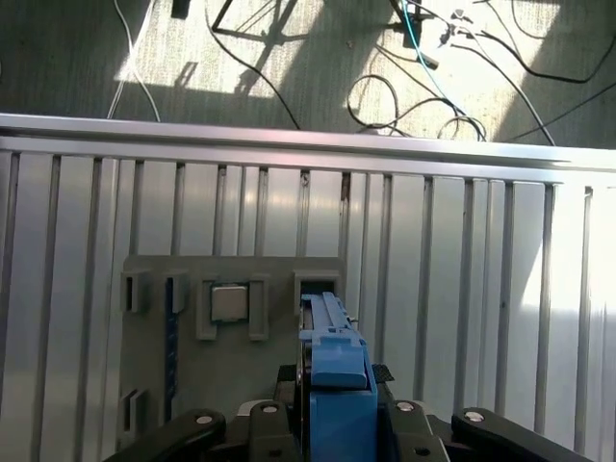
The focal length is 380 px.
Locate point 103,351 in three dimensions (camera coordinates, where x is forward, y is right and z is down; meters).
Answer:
(0.360, -0.192, 0.111)

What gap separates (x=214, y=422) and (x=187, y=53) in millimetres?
1339

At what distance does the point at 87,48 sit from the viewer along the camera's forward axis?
48.17 inches

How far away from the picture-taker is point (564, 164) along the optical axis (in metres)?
0.373

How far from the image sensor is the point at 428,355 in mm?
365

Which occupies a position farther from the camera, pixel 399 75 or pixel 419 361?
pixel 399 75

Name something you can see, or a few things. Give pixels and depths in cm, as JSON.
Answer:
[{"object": "grey carpeted floor", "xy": [77, 59], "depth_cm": 122.3}]

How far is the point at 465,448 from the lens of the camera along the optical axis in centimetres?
10.5

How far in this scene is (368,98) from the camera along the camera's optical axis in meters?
1.229

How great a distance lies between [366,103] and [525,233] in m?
0.958

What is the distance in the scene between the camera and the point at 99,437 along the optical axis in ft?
1.171

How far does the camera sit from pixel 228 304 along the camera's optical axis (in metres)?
0.345

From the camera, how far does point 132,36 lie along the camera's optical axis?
48.22 inches

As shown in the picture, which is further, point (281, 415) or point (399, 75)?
point (399, 75)

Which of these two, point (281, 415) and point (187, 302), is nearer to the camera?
point (281, 415)

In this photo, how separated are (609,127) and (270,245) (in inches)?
55.16

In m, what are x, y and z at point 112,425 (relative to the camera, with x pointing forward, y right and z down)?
(0.357, -0.183, 0.180)

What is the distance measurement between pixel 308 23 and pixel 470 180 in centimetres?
107.5
